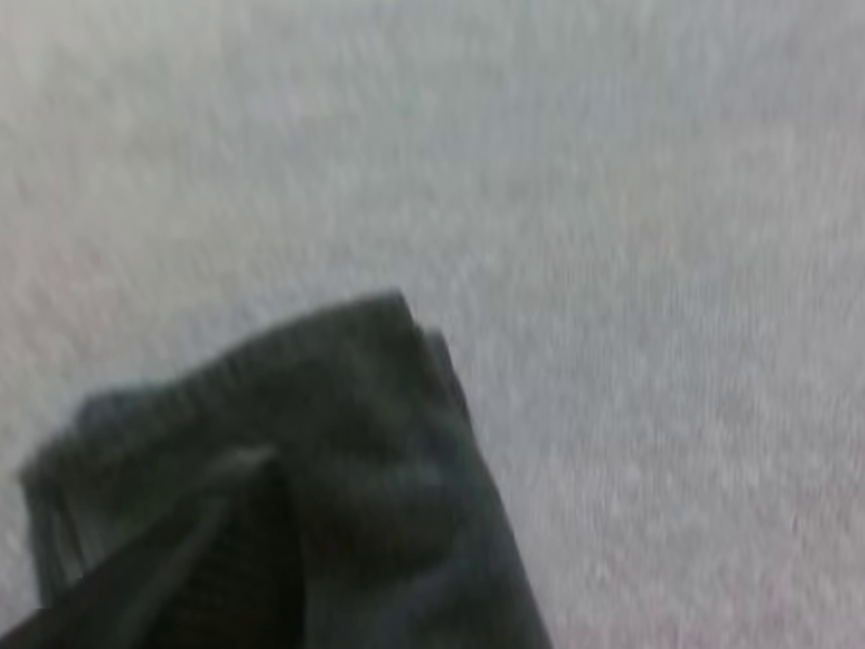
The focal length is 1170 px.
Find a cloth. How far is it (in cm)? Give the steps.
Pixel: (324, 438)
Opposite edges: (24, 483), (492, 483)
Apparent size = 492 - 24 = 468 px
Real size ≈ 16.7 cm
Depth = focal length × real size / apparent size = 1170 × 16.7 / 468 = 41.8 cm
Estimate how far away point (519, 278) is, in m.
0.482
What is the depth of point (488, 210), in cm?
49.8
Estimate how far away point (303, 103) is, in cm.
52.3
